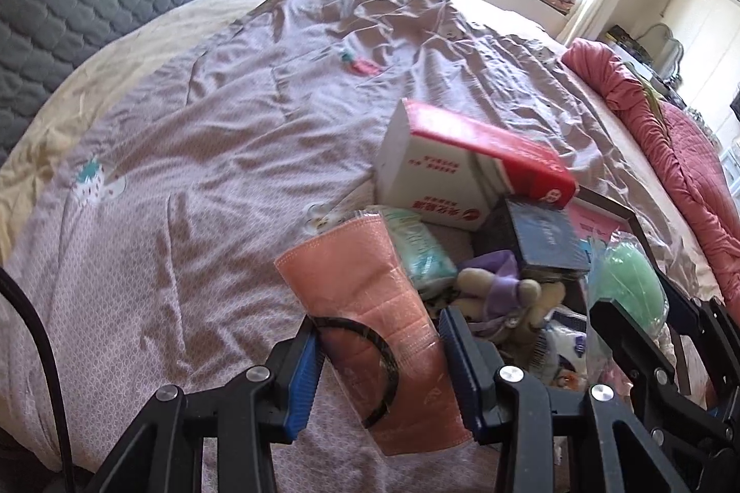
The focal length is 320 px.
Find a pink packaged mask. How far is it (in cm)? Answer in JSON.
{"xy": [344, 273], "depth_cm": 10.7}
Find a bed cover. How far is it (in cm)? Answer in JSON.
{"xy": [459, 475], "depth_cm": 16.5}
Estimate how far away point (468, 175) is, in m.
0.25
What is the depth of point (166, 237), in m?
0.19
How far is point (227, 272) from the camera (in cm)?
19.4
